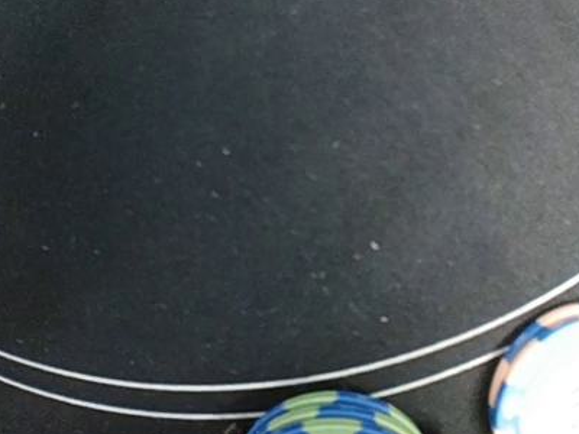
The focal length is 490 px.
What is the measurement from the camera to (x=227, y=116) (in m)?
0.091

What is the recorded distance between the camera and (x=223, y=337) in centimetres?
9.4

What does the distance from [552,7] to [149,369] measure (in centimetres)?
11.3

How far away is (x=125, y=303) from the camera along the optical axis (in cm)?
9.5

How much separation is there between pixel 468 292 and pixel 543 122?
1.47 inches

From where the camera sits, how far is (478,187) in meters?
0.088

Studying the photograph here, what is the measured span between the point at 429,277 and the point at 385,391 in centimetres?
2.5

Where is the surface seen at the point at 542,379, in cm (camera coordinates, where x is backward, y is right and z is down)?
(-8.4, 4.9, 3.2)

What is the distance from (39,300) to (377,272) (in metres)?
0.072

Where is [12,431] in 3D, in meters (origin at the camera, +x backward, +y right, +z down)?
(-0.101, -0.070, 0.053)

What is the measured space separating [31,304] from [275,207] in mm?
59

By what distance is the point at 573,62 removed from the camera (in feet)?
0.277

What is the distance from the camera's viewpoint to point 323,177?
90 millimetres

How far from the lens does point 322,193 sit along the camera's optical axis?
91 mm

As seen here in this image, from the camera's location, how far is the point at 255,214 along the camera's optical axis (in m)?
0.092

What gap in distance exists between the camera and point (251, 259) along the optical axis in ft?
0.303

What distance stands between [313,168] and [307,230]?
0.038ft

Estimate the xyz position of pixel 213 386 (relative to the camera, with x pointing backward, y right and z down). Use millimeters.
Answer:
(-95, -16, 35)
